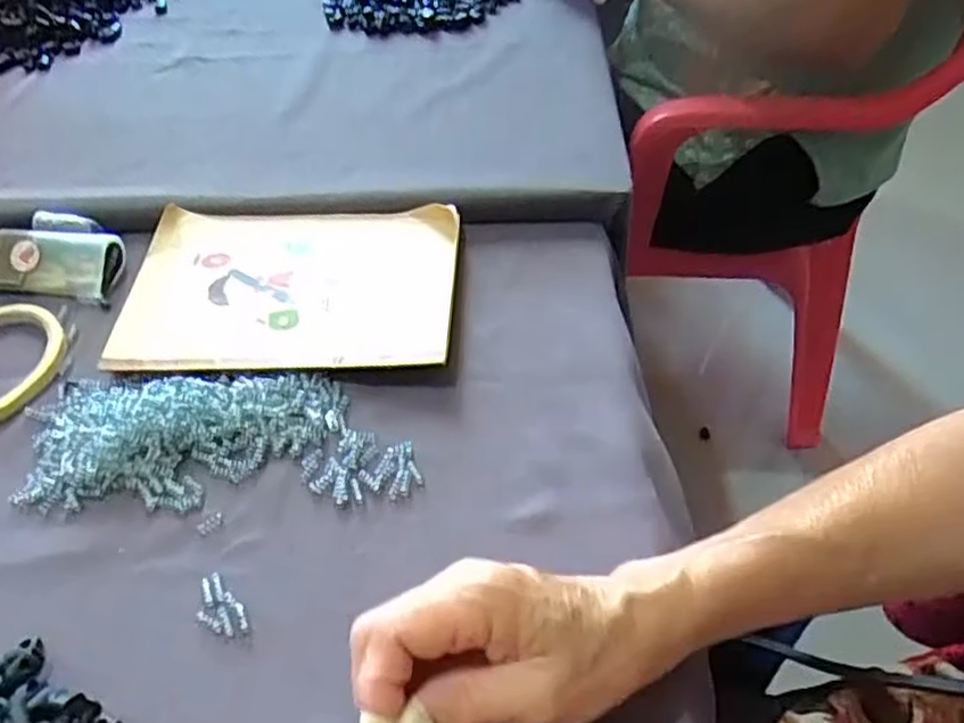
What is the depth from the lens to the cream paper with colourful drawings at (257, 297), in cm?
50.1
